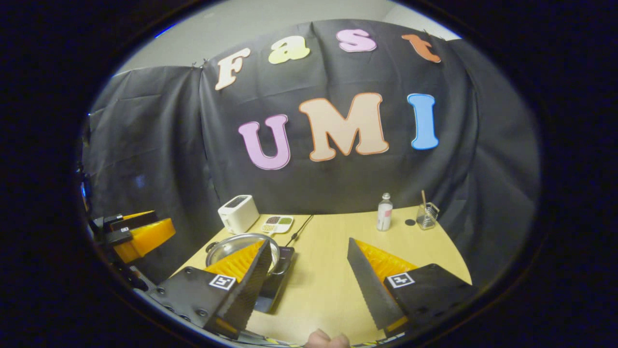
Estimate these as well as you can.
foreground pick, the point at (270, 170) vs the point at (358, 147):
the point at (358, 147)
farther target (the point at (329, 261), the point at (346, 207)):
the point at (346, 207)
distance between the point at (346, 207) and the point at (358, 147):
14 inches
